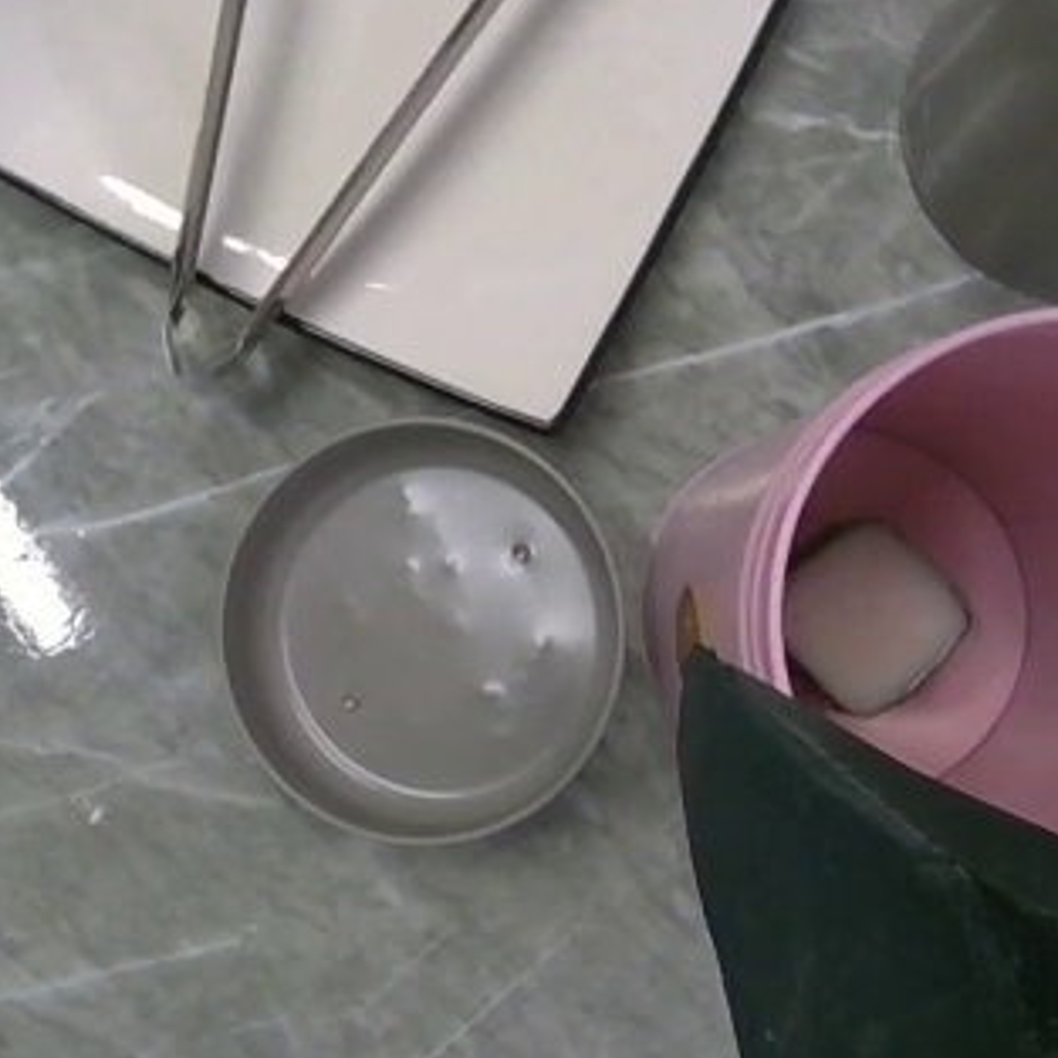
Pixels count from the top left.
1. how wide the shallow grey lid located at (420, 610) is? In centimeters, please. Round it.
11
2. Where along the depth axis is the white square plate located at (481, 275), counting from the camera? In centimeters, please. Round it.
37
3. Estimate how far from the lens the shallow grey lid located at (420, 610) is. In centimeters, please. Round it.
38
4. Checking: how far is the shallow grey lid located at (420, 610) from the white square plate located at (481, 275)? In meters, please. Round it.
0.10
